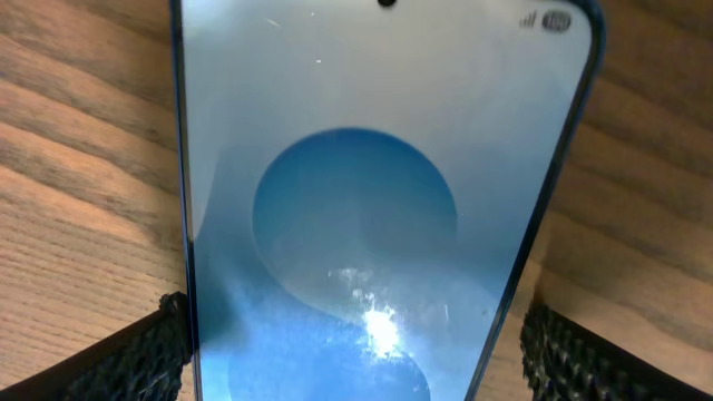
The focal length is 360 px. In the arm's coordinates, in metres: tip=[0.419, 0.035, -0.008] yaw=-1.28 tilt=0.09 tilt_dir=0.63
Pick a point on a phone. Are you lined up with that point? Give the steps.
Phone: pixel (380, 111)
Going straight down, the gripper lands at: (355, 329)
Error right in the picture ≈ 0.004 m
Error up in the picture ≈ 0.056 m
Picture right, in the arm's axes = (cos(yaw), sin(yaw)) = (cos(-1.28), sin(-1.28)) = (0.287, -0.958)
Picture up, in the arm's axes = (-sin(yaw), cos(yaw)) = (0.958, 0.287)
Move = error right × picture right + error up × picture up = 0.004 × (0.287, -0.958) + 0.056 × (0.958, 0.287) = (0.055, 0.012) m
Target = tip + move = (0.419, 0.035) + (0.055, 0.012) = (0.474, 0.047) m
Distance to move = √(0.055² + 0.012²) = 0.056 m
Lined up (within 0.02 m)? 0.056 ≥ 0.02, so no
